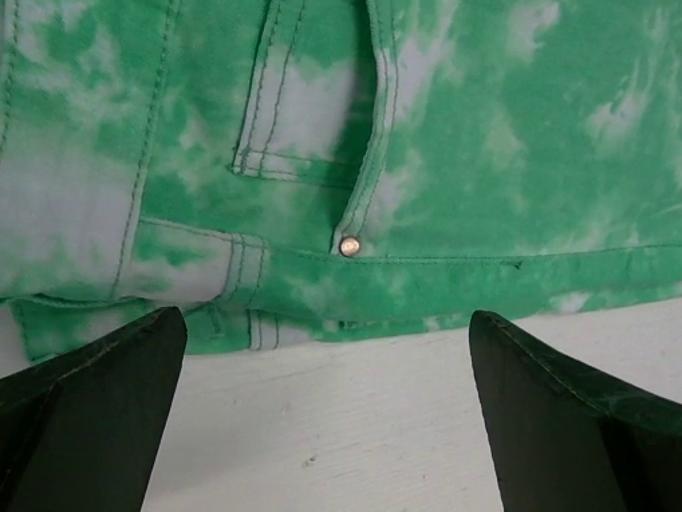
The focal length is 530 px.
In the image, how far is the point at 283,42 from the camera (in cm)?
14.0

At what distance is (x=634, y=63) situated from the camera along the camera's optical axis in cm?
19.9

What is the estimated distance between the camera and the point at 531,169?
0.193m

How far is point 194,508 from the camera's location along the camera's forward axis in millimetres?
214

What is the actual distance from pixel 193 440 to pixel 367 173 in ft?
0.424

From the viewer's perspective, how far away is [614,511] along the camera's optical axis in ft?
0.228

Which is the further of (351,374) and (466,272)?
(351,374)

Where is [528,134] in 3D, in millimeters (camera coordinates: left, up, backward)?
(-67, 43, -188)

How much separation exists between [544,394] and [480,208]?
4.04 inches

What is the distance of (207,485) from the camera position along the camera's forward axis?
0.214 metres

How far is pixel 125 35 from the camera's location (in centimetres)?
12.7

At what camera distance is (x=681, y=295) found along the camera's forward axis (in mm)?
270

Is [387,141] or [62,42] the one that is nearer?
[62,42]

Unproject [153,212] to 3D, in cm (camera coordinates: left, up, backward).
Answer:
(5.0, 1.2, -14.2)

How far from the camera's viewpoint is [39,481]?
82 mm

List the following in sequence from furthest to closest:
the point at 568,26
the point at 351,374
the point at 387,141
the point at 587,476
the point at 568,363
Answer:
the point at 351,374 → the point at 568,26 → the point at 387,141 → the point at 568,363 → the point at 587,476

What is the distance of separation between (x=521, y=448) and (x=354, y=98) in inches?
4.12

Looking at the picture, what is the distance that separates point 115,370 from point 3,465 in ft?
0.116

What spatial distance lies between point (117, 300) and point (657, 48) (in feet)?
0.704

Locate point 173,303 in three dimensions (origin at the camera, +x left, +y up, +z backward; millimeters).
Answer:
(49, -14, -154)

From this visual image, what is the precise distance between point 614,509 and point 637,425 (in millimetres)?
12

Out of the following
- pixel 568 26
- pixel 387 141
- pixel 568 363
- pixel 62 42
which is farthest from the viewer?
pixel 568 26

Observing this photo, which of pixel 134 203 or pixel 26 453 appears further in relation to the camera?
pixel 134 203
